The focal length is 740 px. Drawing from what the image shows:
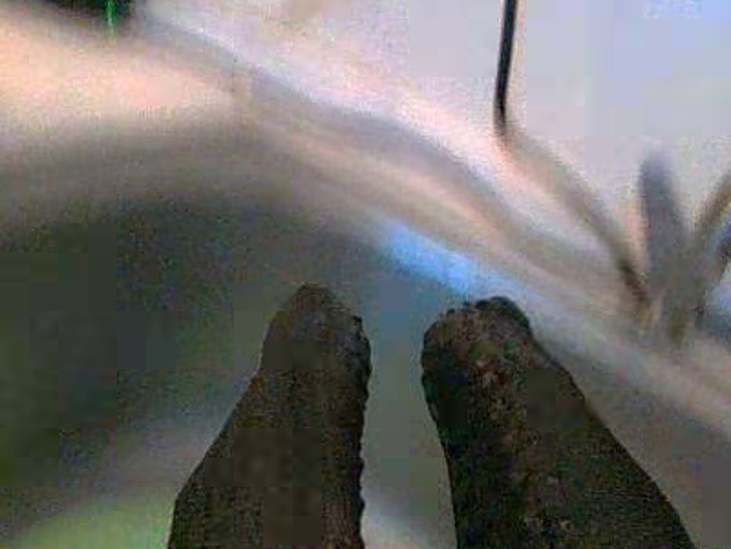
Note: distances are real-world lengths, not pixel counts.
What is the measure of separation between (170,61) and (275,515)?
18.38 inches

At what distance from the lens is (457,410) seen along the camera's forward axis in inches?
3.34

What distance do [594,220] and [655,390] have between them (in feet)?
0.383

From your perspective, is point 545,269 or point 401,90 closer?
point 545,269

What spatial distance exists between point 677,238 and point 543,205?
102 millimetres

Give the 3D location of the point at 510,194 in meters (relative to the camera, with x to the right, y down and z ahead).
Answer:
(0.086, -0.047, 0.436)

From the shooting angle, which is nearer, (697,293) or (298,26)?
(697,293)

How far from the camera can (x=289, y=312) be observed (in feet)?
0.323

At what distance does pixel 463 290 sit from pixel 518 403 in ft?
0.953

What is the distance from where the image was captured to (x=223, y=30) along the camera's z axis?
49.0cm

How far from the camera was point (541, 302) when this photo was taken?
14.35 inches

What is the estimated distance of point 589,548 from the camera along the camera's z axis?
0.061 m

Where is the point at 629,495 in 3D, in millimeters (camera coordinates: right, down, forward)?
(24, 20, 66)

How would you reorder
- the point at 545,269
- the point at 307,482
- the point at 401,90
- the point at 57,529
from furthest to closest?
the point at 401,90
the point at 545,269
the point at 57,529
the point at 307,482

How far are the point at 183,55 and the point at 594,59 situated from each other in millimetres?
264

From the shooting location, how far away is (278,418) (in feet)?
0.238

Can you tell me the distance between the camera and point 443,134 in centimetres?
45.5

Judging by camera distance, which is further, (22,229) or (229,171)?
(229,171)

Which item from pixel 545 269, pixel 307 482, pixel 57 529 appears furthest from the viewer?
pixel 545 269

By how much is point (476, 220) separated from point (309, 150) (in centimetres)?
10.5

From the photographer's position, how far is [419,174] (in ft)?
1.482

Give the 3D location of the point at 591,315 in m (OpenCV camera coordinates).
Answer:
(0.114, 0.021, 0.371)

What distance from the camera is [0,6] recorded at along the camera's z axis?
0.458 metres
